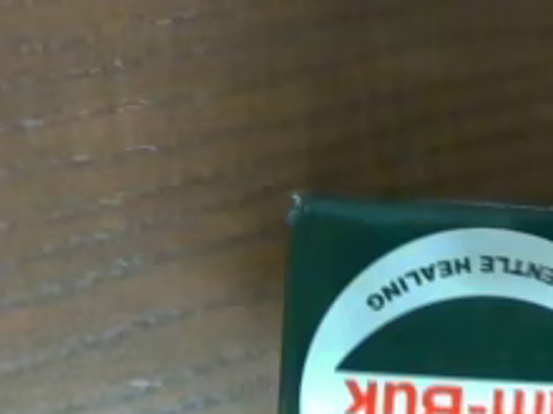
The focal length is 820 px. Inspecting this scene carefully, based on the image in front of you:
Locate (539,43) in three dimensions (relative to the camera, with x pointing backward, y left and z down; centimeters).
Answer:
(-14.3, -4.7, -3.0)

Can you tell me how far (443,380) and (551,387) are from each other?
0.017 meters

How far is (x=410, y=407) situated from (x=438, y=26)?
6.8cm

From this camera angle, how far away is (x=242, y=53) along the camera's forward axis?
0.151 m

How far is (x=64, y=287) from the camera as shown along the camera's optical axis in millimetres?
156

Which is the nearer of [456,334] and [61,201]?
[456,334]

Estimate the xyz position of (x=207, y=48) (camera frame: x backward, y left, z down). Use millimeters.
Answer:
(-152, 11, -28)

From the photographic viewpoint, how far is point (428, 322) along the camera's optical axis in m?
0.120

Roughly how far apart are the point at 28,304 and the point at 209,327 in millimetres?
33

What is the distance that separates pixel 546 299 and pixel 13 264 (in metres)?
0.095

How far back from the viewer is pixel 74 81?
155mm

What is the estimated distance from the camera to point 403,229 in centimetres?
12.1

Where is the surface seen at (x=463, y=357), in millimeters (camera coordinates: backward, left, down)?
(-119, -28, 23)

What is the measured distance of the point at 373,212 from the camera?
0.403 feet

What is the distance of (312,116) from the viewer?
14.9cm

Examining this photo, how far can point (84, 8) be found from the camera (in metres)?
0.155

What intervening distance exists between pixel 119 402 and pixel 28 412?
1.7cm

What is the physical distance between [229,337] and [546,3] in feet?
0.273

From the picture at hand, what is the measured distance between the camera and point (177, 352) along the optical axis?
15.3 cm

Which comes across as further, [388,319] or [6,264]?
[6,264]

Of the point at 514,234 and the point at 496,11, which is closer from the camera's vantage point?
the point at 514,234
